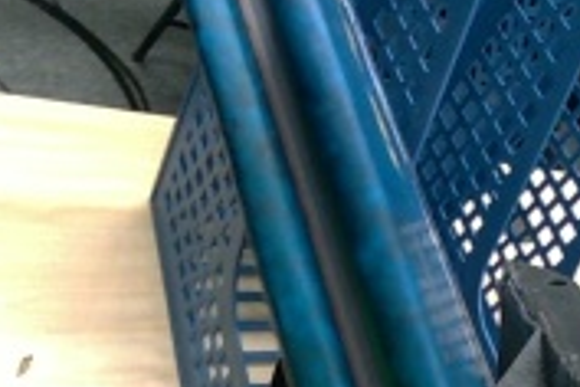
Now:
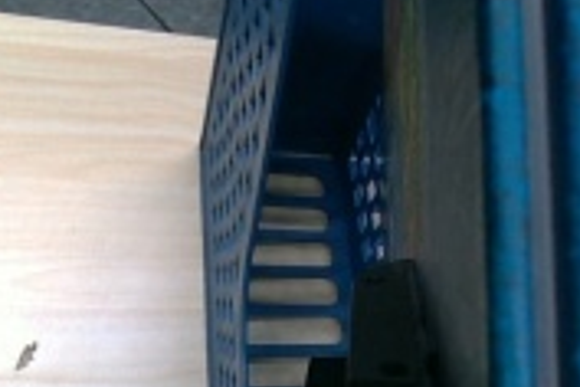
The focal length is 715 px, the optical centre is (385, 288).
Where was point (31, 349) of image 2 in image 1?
[27, 360]
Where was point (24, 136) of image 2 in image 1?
[0, 188]
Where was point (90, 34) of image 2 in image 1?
[46, 108]
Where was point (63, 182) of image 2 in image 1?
[39, 226]
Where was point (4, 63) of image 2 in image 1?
out of view
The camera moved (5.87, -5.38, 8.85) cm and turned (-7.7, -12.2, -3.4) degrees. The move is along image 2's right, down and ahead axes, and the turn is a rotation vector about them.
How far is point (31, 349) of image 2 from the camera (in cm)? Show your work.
Match in image 1: (27, 360)
Lens distortion: small
Without the rotation = (27, 360) rotated by (7.7, 12.2, 3.4) degrees = (202, 246)
Shift in x = 202 − 31 = 171 px
Pixels from centre = 202 − 385 = -183 px
Depth = (focal length × move right − pixels from centre × move ahead) ÷ shift = (715 × 5.87 − (-183) × 8.85) ÷ 171 = (4197.05 − (-1619.55)) ÷ 171 = 5816.6 ÷ 171 = 34.0 cm
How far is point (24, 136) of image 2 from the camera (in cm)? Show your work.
Match in image 1: (0, 188)
Lens distortion: small
Without the rotation = (0, 188) rotated by (7.7, 12.2, 3.4) degrees = (180, 83)
Shift in x = 180 − 24 = 156 px
Pixels from centre = 180 − 385 = -205 px
Depth = (focal length × move right − pixels from centre × move ahead) ÷ shift = (715 × 5.87 − (-205) × 8.85) ÷ 156 = (4197.05 − (-1814.25)) ÷ 156 = 6011.3 ÷ 156 = 38.5 cm
